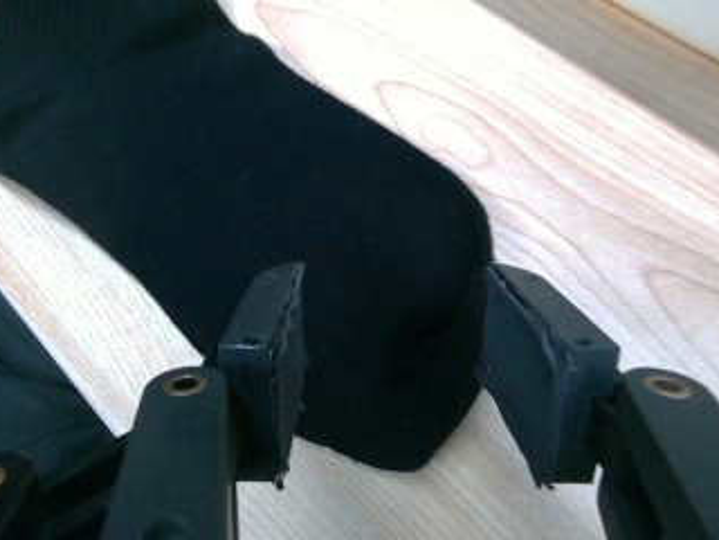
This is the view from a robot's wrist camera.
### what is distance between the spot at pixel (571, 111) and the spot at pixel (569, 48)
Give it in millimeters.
It comes to 23mm.

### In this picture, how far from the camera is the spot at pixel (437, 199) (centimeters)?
Estimated at 14.3cm.

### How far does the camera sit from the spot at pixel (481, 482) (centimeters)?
Roughly 12.4cm from the viewpoint.

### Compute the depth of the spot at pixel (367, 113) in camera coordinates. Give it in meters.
The depth is 0.156m.

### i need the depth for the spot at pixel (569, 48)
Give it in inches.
6.1in or so.

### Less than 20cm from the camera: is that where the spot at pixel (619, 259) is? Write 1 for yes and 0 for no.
1

